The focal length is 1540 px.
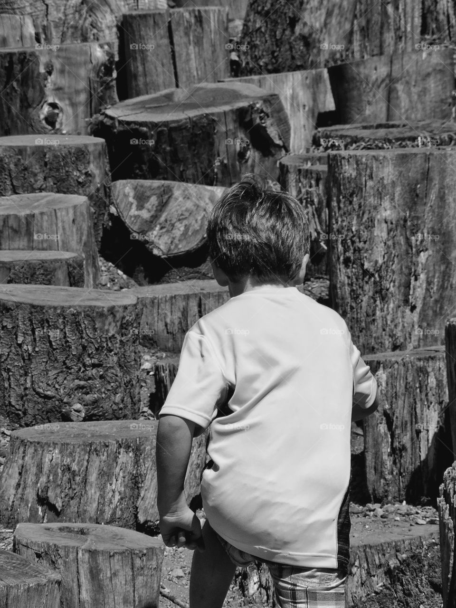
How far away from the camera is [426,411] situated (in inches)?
258

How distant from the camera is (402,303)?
7.61 meters

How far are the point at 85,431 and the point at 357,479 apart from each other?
1.66 metres

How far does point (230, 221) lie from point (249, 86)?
28.5ft

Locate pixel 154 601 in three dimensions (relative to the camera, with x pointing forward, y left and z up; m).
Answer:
(4.76, 0.23, -0.92)

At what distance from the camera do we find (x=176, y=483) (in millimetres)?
3531

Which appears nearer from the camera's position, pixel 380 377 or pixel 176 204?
pixel 380 377

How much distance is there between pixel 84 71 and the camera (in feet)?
40.4

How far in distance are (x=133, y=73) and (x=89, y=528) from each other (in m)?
8.95

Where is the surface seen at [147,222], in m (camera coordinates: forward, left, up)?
(9.66, 0.51, 0.51)

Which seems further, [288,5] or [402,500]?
[288,5]

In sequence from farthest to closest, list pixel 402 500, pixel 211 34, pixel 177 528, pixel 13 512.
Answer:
pixel 211 34
pixel 402 500
pixel 13 512
pixel 177 528

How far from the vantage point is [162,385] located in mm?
7582

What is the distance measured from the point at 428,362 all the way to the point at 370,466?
1.72 ft

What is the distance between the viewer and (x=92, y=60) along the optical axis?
12445 millimetres

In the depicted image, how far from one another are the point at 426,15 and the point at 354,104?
166 centimetres

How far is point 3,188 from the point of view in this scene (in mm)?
9984

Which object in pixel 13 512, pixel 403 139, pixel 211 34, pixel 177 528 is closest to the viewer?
pixel 177 528

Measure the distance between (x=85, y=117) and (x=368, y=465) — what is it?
20.9 feet

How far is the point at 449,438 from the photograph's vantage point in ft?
21.6

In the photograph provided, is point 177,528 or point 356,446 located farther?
point 356,446

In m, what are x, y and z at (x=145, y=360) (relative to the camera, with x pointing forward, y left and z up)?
(8.30, 0.44, -0.31)

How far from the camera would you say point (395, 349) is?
303 inches
